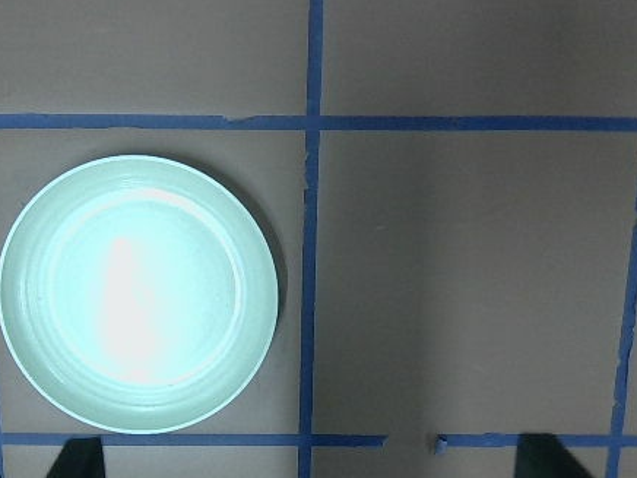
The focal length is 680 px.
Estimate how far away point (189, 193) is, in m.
0.47
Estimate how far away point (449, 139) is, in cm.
48.2
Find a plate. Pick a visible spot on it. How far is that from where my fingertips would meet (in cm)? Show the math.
Where the fingertips would meet: at (309, 454), depth ≈ 15.9 cm
Plate: at (136, 290), depth ≈ 49.5 cm
Ahead = object depth - fingertip depth = 49.5 - 15.9 = 33.6 cm
Right of the fingertips ≈ -10.1 cm
Down from the fingertips ≈ -3.7 cm
Distance = sqrt(ahead^2 + right^2 + down^2) = sqrt(33.6^2 + (-10.1)^2 + (-3.7)^2) = 35.3 cm
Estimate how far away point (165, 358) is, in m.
0.50
